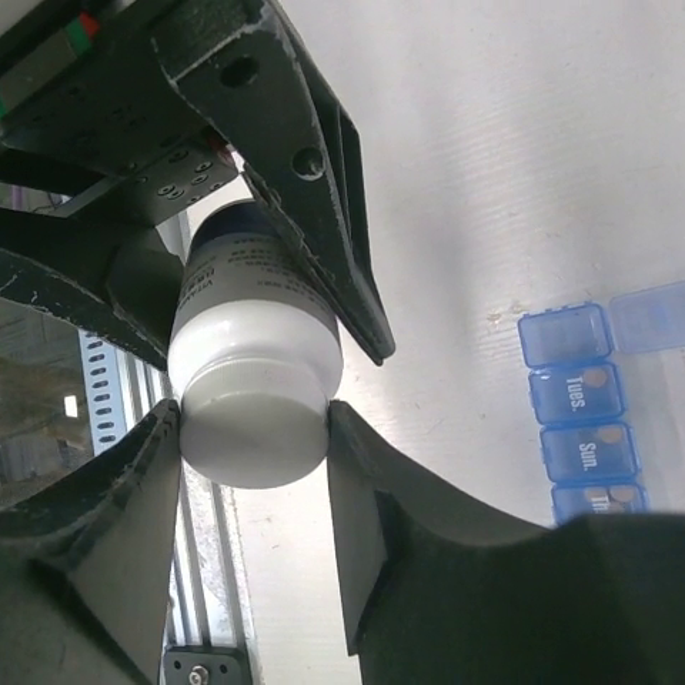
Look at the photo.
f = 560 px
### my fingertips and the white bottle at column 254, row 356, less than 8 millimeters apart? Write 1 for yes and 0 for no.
0

